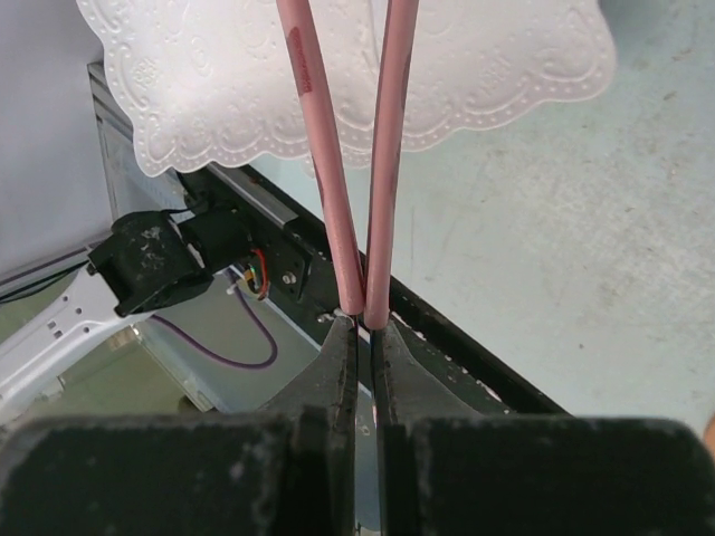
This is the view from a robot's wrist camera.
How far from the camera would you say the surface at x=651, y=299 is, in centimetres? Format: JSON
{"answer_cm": 27.9}
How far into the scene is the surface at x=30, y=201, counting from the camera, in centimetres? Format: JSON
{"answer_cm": 68.2}
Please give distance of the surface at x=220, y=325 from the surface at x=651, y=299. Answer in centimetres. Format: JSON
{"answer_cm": 56.0}
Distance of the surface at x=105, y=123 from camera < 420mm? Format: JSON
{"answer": false}
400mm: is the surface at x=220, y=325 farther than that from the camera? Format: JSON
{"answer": true}
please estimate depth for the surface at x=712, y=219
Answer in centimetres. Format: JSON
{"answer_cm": 24.0}
